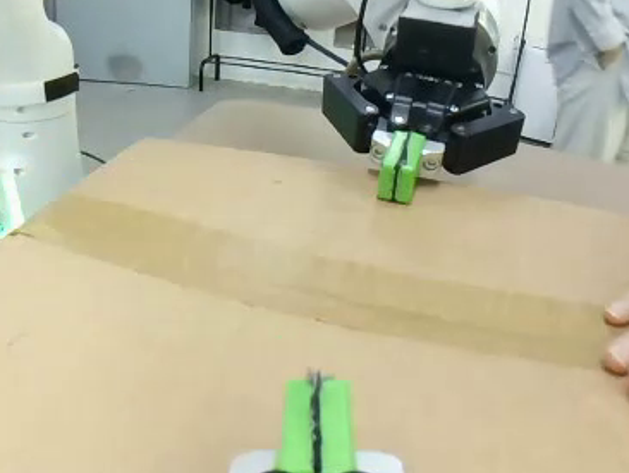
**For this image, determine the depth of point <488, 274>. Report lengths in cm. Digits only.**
26

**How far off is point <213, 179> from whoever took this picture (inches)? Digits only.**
12

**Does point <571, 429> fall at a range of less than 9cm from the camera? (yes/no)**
No

